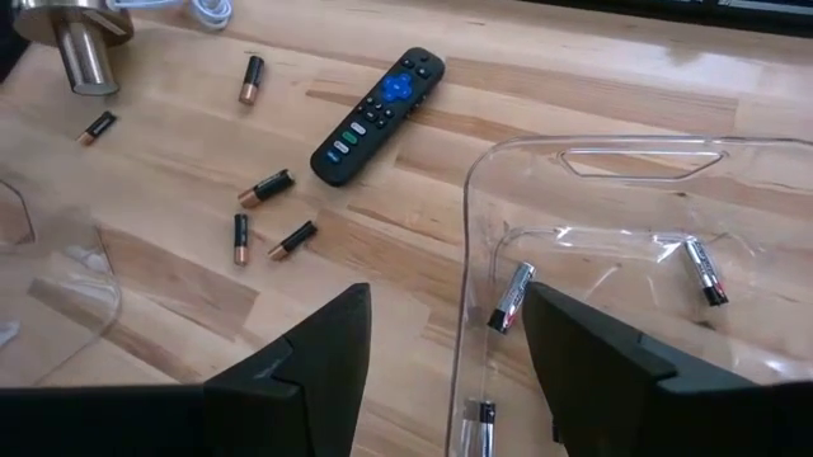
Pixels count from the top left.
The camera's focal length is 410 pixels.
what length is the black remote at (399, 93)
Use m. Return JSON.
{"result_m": 0.14}

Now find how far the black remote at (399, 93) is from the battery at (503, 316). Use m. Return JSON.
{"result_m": 0.20}

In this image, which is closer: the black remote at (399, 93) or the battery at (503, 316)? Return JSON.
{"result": "battery"}

